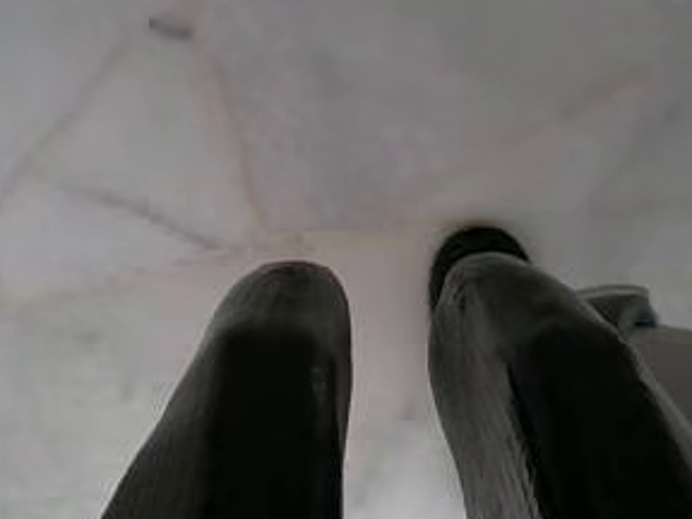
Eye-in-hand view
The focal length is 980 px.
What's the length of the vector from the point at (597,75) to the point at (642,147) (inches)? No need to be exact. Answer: 2 in
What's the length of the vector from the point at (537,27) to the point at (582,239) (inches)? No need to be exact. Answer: 6 in
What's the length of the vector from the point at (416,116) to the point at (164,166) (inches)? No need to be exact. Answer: 7 in
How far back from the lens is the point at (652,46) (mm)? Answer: 653 mm
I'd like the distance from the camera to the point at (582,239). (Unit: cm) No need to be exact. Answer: 66 cm
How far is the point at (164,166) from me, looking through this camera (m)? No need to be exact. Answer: 0.68 m
